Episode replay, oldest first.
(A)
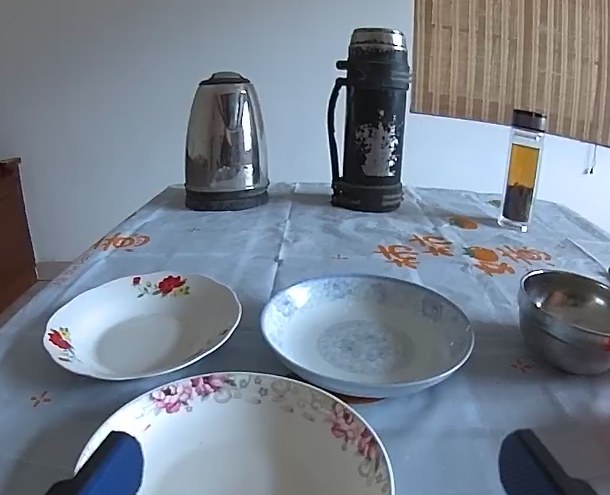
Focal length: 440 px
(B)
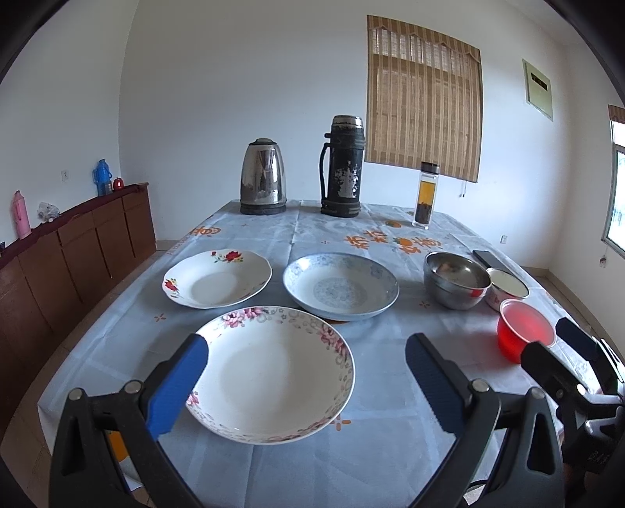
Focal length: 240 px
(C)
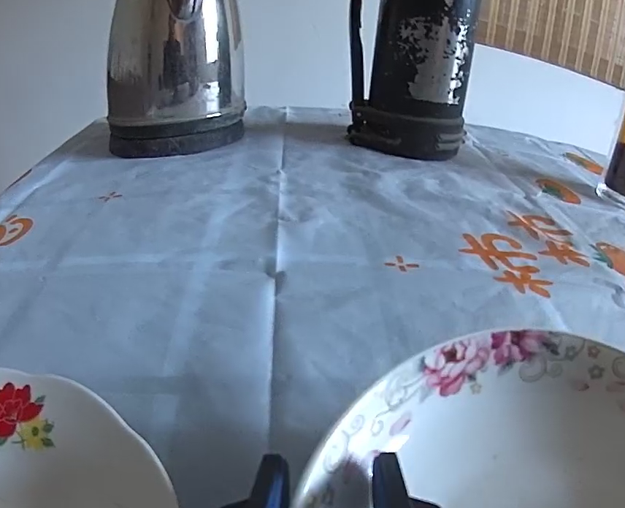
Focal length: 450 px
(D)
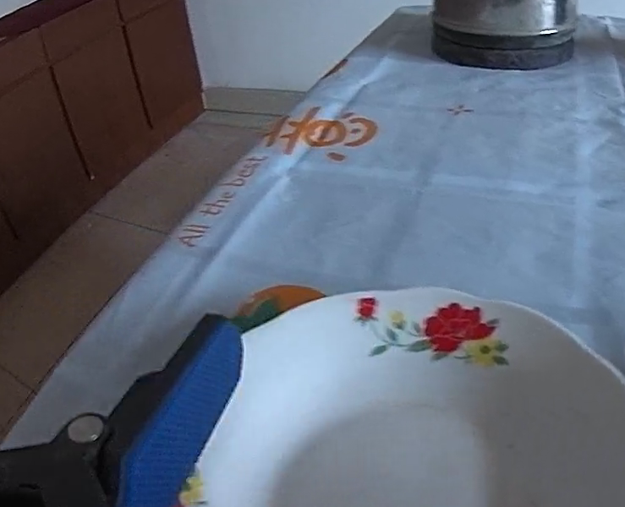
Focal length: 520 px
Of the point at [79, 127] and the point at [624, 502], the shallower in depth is the point at [624, 502].
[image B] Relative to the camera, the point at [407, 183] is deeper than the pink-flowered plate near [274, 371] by 166.3 cm.
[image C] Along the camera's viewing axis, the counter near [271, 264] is 26.4 cm out.
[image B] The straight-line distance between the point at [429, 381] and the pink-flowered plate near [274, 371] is 18.5 cm.
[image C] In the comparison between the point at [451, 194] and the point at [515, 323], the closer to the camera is the point at [515, 323].
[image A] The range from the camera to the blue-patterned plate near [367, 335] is 37.3 cm.
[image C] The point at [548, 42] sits 154.0 cm from the camera.
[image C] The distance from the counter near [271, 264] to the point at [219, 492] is 14.8 cm.
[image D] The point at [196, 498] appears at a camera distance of 16.9 cm.
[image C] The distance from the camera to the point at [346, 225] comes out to 31.4 cm.
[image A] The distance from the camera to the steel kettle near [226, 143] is 73.7 cm.
